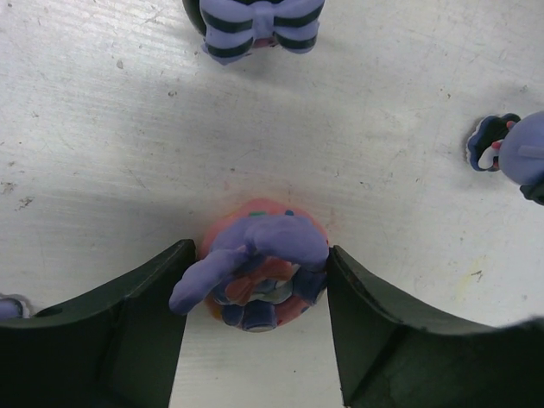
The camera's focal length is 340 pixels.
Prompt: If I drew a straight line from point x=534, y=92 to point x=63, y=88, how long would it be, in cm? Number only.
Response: 21

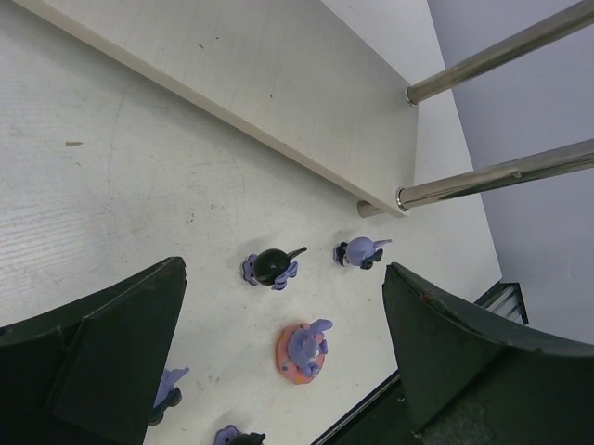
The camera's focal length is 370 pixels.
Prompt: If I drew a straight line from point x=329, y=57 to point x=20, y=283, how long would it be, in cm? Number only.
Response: 36

